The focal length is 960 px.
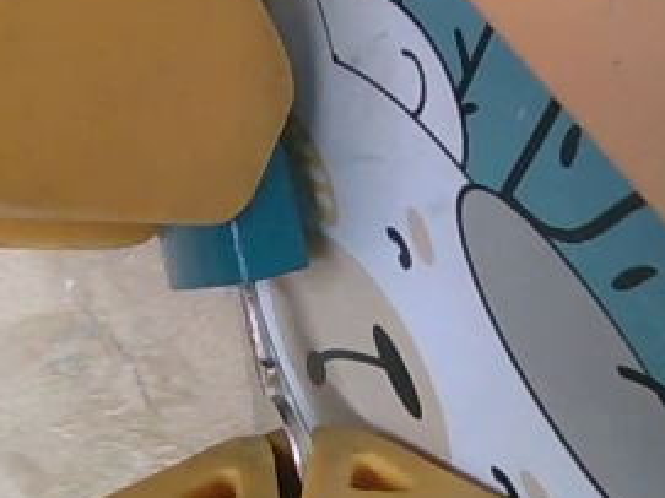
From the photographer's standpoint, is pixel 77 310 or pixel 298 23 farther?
pixel 77 310

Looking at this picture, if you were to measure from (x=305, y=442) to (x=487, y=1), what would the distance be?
4.6cm

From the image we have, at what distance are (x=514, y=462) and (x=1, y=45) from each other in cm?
5.3

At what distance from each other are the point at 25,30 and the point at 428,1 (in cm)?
3.3

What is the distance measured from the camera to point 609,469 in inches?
2.95

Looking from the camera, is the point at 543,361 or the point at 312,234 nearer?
the point at 543,361

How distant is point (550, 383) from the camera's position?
77 mm

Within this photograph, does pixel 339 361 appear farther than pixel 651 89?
Yes

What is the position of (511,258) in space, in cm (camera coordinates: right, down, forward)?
(1.4, 0.1, 7.7)

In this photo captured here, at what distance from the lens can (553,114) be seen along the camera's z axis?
0.227 feet

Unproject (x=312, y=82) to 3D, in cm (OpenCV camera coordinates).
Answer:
(-0.2, -1.6, 9.1)

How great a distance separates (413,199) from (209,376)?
3.43 inches

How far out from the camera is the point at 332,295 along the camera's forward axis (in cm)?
9.8

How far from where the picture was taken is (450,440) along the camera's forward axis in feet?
0.291

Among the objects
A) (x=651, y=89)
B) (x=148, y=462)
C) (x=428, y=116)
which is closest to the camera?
(x=651, y=89)

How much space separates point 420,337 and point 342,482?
0.014 m

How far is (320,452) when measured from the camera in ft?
0.292

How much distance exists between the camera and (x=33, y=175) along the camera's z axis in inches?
2.57

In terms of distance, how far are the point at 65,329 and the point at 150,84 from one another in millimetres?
106

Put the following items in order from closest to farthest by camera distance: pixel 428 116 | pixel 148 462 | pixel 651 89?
pixel 651 89 → pixel 428 116 → pixel 148 462

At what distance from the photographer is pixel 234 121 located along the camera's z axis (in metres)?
0.083

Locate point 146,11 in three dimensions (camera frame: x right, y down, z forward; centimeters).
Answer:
(-1.4, -1.7, 6.8)

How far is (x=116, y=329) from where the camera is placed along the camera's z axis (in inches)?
6.61
